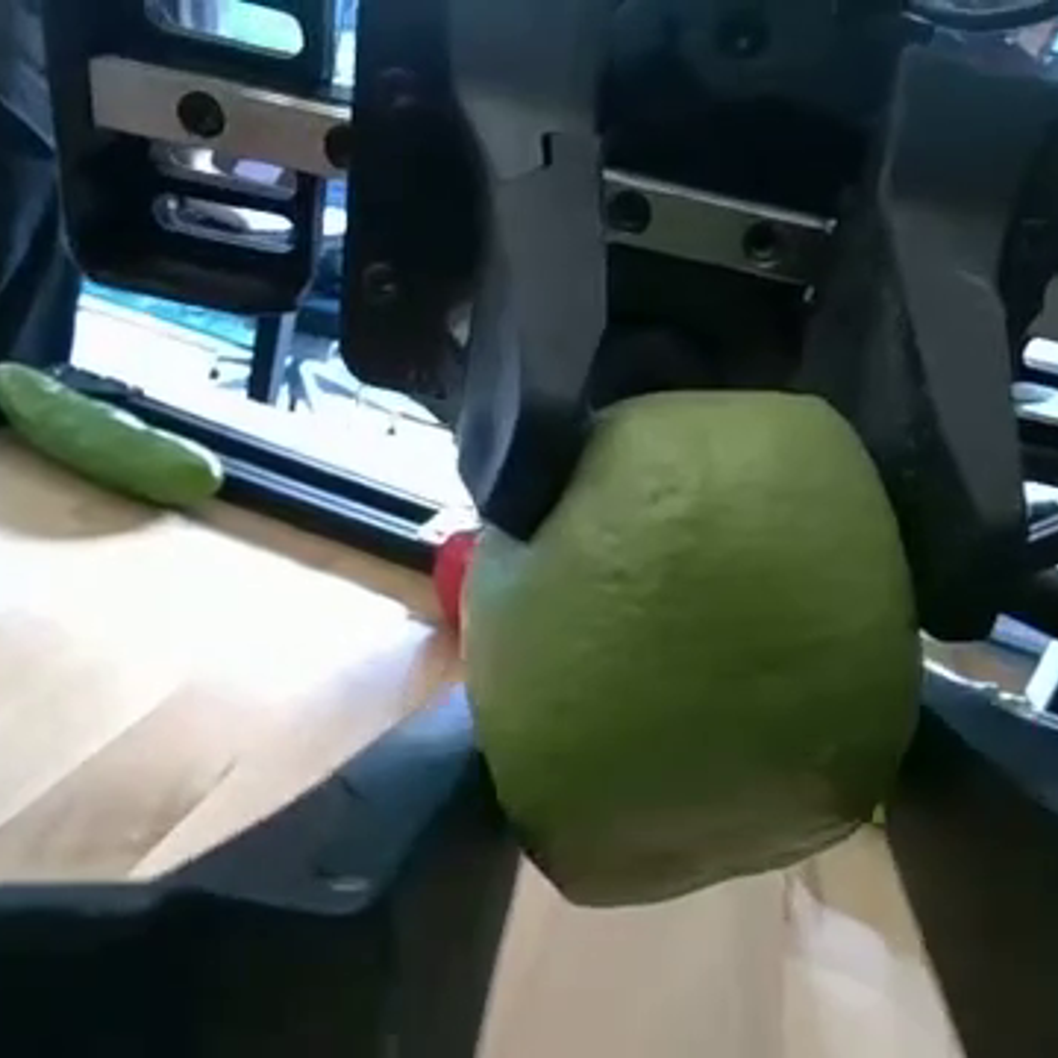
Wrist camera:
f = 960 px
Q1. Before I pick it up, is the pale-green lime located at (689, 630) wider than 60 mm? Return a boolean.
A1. false

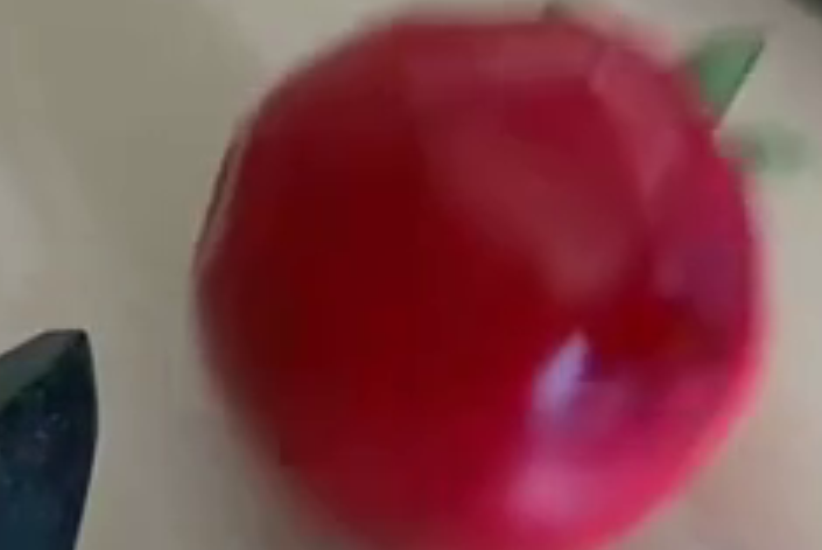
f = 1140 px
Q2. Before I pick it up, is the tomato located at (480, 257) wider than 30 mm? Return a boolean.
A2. true

